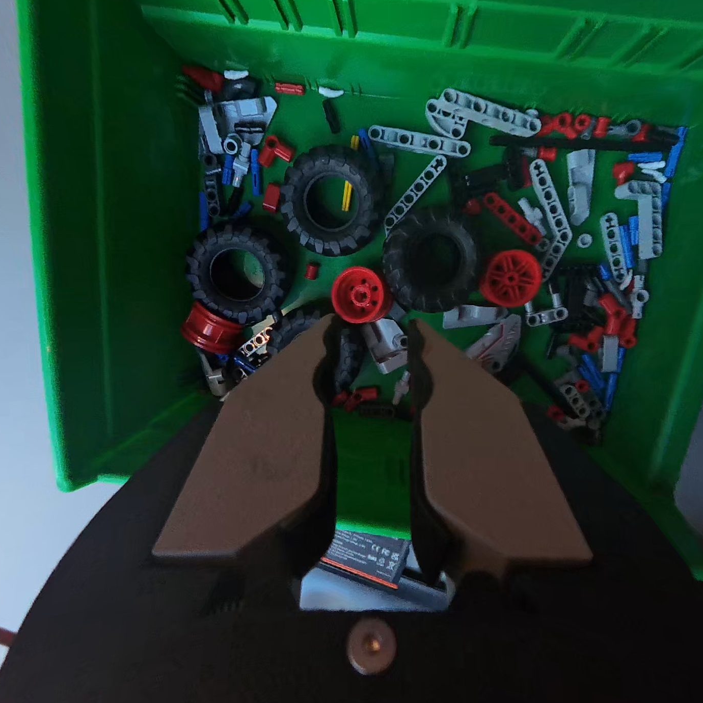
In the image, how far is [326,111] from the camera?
0.22 m

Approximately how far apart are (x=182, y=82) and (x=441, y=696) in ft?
0.85

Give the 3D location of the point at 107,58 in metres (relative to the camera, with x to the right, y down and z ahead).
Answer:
(-0.096, -0.116, 0.172)

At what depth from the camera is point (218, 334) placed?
23.3cm

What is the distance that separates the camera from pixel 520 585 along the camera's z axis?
0.195ft

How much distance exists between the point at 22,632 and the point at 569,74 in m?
0.24

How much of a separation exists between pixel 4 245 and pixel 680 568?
35.1 cm

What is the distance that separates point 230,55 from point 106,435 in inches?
7.53

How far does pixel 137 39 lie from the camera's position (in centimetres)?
18.4

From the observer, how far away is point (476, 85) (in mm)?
198

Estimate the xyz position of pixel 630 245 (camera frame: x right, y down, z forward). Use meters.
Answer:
(0.156, -0.059, 0.219)

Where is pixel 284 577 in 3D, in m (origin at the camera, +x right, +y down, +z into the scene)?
(-0.010, 0.036, 0.066)

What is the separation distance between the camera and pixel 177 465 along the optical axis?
0.08 metres

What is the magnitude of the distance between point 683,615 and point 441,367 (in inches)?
2.55

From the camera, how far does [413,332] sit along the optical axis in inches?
4.82

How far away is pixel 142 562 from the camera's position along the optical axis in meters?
0.06

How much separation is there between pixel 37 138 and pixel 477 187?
0.19 metres

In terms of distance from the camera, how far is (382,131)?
0.22 m
